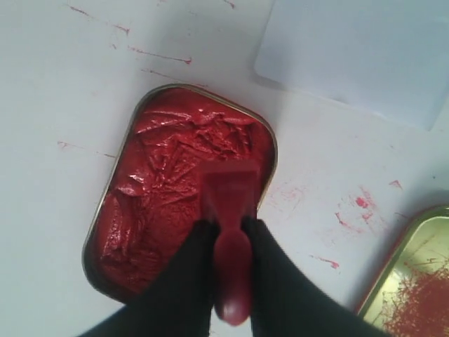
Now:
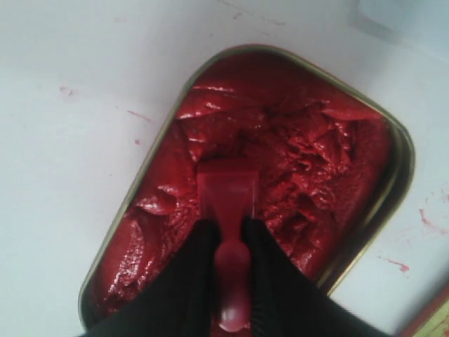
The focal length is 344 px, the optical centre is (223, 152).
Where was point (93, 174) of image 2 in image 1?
[84, 205]
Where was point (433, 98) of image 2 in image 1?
[324, 126]
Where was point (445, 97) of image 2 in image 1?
[332, 124]
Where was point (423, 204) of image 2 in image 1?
[337, 209]
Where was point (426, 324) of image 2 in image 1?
[366, 317]
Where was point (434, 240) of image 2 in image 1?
[354, 238]
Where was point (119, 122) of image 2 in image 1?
[100, 165]
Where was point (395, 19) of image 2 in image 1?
[282, 74]
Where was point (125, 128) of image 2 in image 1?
[105, 169]
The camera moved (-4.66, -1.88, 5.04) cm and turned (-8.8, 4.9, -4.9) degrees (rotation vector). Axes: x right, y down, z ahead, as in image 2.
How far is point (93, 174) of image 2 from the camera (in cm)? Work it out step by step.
Same point in image 1: (84, 205)
Lens distortion: small
Without the rotation = (84, 205) rotated by (8.8, -4.9, 4.9) degrees = (48, 139)
Disparity in x = 48 - 93 = -45 px
Pixels from centre = 48 - 223 = -175 px
Depth = (focal length · move right - pixels from centre · move ahead) / disparity = (344 · (-4.66) - (-175) · 5.04) / (-45) = (-1603.04 - (-882)) / (-45) = -721.04 / (-45) = 16.0 cm
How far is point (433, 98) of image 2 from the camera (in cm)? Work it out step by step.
Same point in image 1: (324, 126)
Lens distortion: small
Without the rotation = (324, 126) rotated by (8.8, -4.9, 4.9) degrees = (299, 81)
Disparity in x = 299 - 433 = -134 px
Pixels from centre = 299 - 223 = 76 px
Depth = (focal length · move right - pixels from centre · move ahead) / disparity = (344 · (-4.66) - 76 · 5.04) / (-134) = (-1603.04 - 383.04) / (-134) = -1986.08 / (-134) = 14.8 cm
